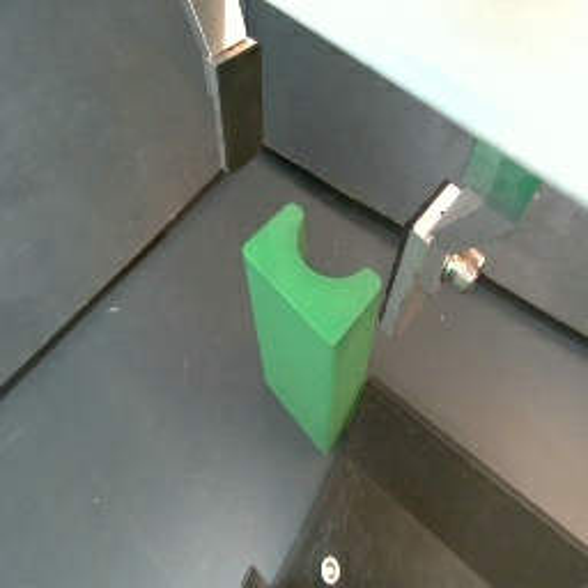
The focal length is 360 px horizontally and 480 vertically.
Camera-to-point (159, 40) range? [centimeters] 32 cm
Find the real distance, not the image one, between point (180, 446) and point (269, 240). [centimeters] 13 cm
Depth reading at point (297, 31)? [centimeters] 33 cm
